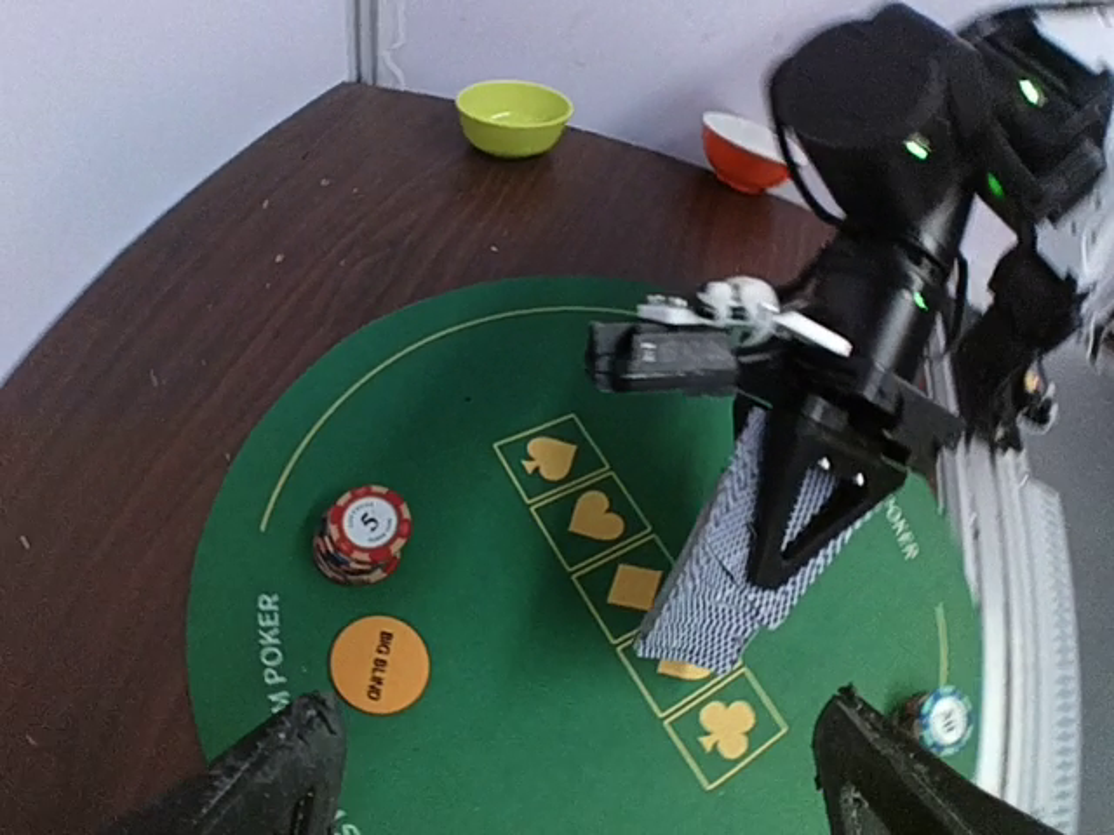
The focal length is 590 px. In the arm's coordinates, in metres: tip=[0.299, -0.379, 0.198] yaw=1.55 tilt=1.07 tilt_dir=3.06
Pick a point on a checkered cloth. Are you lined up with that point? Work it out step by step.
Checkered cloth: at (705, 616)
Where the gripper would land if lowered straight down: (541, 778)
Offset right in the image: about 0.067 m
Offset up in the image: about 0.064 m
Image right, in the arm's axes = (cos(yaw), sin(yaw)) = (cos(1.55), sin(1.55)) = (0.021, 1.000)
Image up, in the arm's axes = (-sin(yaw), cos(yaw)) = (-1.000, 0.021)
Move = offset right * image right + offset up * image up = 0.067 * (0.021, 1.000) + 0.064 * (-1.000, 0.021) = (-0.063, 0.068) m
Goal = tip + move = (0.299, -0.379) + (-0.063, 0.068) = (0.236, -0.311) m
Length of the move = sqrt((-0.063)^2 + 0.068^2) = 0.093 m
Lined up (within 0.02 m)? 0.093 >= 0.02, so no
